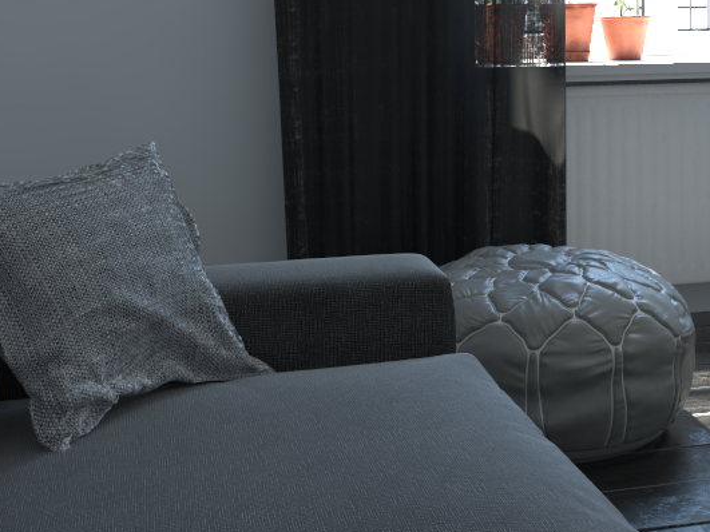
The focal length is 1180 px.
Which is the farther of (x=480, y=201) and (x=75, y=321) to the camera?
(x=480, y=201)

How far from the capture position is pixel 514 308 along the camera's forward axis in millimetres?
2416

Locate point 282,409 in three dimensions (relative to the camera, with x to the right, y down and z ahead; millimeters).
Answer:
(-94, 187, 1636)

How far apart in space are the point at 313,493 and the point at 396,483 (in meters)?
0.09

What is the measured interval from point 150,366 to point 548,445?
57 centimetres

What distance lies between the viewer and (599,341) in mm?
2356

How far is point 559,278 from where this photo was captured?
247cm

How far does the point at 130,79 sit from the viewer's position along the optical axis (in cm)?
306

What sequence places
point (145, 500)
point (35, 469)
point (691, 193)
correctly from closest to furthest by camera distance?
point (145, 500), point (35, 469), point (691, 193)

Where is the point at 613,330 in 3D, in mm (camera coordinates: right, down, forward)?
(514, 129, 2369)

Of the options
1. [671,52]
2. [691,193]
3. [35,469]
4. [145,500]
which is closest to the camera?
[145,500]

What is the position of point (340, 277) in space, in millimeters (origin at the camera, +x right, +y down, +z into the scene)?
(-23, 17, 1969)

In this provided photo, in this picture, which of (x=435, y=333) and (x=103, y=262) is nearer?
(x=103, y=262)

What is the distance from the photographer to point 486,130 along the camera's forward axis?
3.08m

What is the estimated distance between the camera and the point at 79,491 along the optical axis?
1417 millimetres

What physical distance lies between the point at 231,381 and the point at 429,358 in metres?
0.31

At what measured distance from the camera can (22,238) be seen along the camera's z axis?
1.62m

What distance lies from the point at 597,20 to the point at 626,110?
0.54 m

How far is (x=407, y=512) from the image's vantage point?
1283 mm

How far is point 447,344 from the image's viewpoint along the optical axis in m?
1.99

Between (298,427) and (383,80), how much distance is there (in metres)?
1.62

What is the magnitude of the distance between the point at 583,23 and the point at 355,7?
32.1 inches

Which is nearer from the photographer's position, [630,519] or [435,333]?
[435,333]
